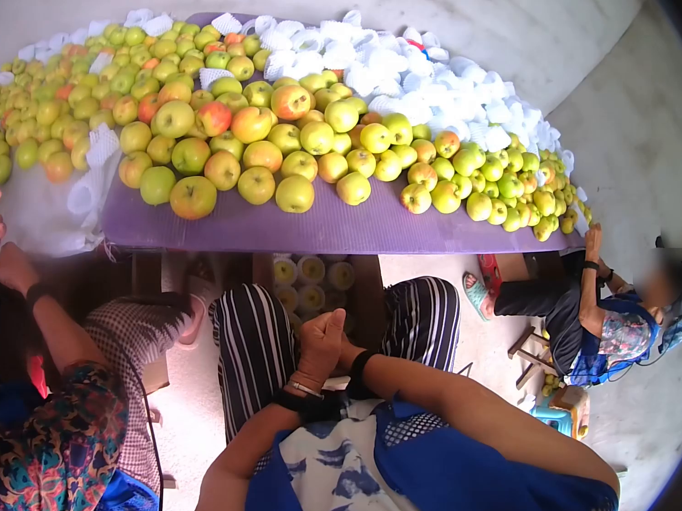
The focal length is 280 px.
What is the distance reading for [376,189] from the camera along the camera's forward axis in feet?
1.80

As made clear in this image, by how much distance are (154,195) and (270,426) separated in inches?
15.19

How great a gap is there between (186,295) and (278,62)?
0.65 meters

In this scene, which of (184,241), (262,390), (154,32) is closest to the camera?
(262,390)

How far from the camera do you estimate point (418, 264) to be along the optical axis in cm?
113.5

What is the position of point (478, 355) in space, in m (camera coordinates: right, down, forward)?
(0.599, 0.425, 1.041)

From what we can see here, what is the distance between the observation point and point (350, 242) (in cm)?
49.9

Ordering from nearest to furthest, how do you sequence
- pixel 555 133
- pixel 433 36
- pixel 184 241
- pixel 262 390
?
1. pixel 262 390
2. pixel 184 241
3. pixel 433 36
4. pixel 555 133

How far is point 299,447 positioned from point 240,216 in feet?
1.17

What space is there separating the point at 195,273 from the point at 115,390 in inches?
22.24

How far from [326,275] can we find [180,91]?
0.61 metres

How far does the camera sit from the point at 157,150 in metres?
0.38

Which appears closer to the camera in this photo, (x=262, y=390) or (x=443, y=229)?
(x=262, y=390)

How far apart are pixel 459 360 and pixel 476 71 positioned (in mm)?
1056

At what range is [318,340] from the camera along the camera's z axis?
368mm

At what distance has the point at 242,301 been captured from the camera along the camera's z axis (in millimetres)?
372

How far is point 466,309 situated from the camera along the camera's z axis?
3.557 feet

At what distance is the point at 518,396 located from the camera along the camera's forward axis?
1078mm

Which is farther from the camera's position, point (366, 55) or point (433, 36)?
point (433, 36)

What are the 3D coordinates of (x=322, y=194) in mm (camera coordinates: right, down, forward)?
(-33, -112, 512)

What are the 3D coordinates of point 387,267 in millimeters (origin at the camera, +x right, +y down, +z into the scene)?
(183, 46, 1085)

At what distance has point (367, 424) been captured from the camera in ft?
1.02

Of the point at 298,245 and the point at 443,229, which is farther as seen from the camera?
the point at 443,229
